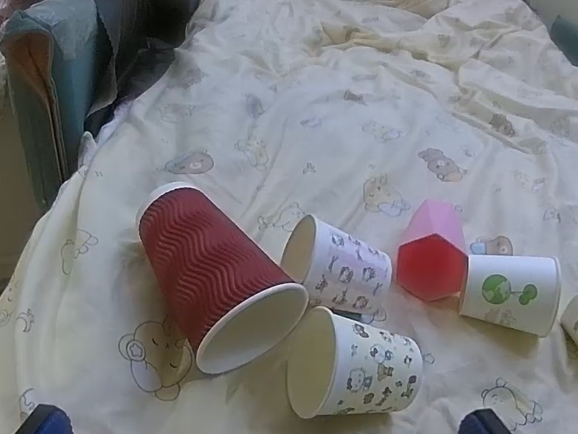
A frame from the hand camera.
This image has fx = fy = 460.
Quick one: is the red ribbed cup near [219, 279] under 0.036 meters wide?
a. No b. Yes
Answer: a
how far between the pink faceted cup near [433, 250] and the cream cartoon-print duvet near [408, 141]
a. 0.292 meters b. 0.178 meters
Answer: a
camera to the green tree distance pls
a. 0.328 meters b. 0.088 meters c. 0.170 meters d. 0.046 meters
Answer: a
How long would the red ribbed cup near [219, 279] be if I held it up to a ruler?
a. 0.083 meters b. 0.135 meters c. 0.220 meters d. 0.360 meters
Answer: b
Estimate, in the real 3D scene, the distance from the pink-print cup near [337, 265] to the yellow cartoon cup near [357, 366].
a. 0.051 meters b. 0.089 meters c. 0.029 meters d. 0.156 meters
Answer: b
